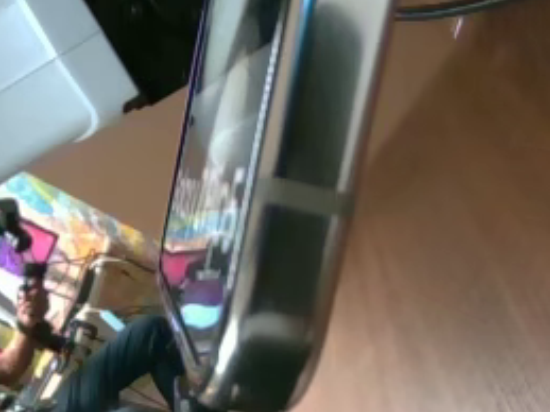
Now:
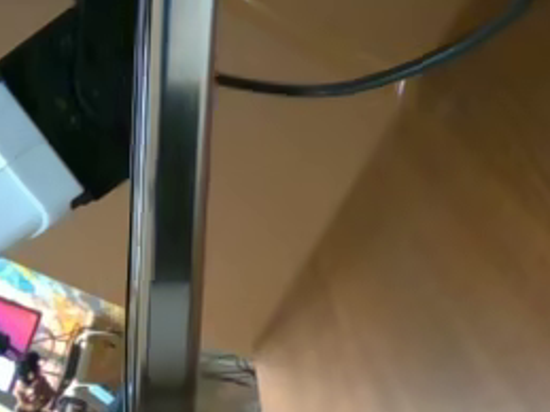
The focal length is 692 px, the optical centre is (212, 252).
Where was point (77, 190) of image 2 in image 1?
[132, 91]
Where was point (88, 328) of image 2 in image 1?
[103, 254]
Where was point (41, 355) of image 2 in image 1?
[55, 277]
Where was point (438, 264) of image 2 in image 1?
[481, 216]
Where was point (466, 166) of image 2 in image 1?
[521, 117]
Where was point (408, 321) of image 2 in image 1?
[443, 272]
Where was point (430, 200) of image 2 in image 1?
[478, 150]
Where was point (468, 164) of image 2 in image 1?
[524, 115]
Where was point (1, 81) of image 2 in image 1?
out of view
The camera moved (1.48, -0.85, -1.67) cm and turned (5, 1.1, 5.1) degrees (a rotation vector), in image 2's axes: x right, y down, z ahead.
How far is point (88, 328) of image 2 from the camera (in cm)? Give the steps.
Match in image 1: (103, 254)
Lens distortion: small
With the camera's turn undone = (103, 254) rotated by (-5, -1.1, -5.1) degrees = (92, 325)
Shift in x = 92 - 88 = 4 px, too small to triangulate
Depth ≈ 256.0 cm
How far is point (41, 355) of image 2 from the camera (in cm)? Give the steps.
Match in image 1: (55, 277)
Lens distortion: small
With the camera's turn undone = (55, 277) rotated by (-5, -1.1, -5.1) degrees = (45, 353)
Shift in x = 45 - 41 = 4 px, too small to triangulate
Depth ≈ 255.1 cm
